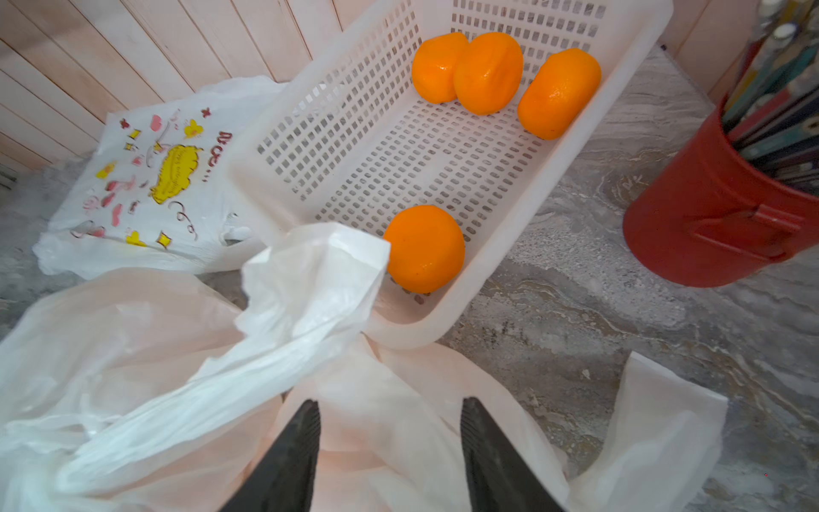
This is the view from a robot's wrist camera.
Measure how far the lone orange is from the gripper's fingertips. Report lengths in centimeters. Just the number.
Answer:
15.4
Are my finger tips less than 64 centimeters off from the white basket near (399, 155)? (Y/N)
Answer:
Y
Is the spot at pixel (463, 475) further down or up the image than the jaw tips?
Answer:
down
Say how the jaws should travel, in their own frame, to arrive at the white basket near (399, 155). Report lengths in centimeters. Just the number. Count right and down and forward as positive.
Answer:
[0.4, -3.0, 30.3]
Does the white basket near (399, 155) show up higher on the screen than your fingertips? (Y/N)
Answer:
Y
